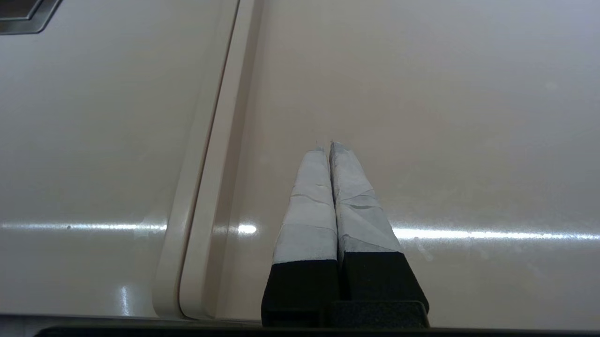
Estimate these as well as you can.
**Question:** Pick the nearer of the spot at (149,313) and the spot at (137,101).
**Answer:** the spot at (149,313)

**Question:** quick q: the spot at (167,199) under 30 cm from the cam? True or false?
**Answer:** true

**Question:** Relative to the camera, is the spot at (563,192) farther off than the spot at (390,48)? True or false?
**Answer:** false

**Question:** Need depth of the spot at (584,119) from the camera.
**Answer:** approx. 22.8 cm

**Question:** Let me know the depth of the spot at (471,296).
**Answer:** approx. 17.8 cm

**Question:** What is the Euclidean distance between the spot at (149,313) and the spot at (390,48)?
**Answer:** approx. 28.7 cm

